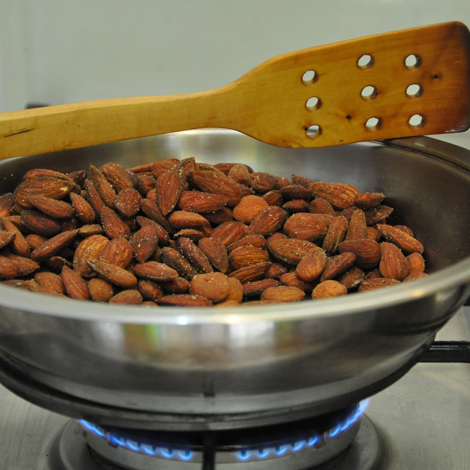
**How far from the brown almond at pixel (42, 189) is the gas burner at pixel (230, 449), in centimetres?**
Roughly 15.2 centimetres

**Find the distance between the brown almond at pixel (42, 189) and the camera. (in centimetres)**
Roughly 42.0 centimetres

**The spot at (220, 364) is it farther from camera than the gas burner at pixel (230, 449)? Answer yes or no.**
No

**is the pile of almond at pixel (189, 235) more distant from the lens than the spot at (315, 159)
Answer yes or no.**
No

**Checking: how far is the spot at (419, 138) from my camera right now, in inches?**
Roughly 17.5 inches

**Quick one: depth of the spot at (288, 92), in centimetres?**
Roughly 42.7 centimetres

